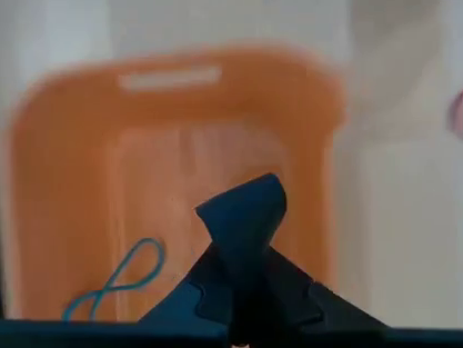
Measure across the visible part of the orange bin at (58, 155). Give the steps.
Physical size: about 14.5 cm
Edges: (9, 183), (329, 183)
Apparent size = 329 - 9 = 320 px
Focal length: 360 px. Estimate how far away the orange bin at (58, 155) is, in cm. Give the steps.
Depth = focal length * physical size / apparent size = 360 * 14.5 / 320 = 16.3 cm
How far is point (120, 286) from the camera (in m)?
0.220
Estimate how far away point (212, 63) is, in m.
0.143
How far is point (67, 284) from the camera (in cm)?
18.7
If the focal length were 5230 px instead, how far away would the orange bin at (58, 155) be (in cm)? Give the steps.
Depth = focal length * physical size / apparent size = 5230 * 14.5 / 320 = 237.0 cm
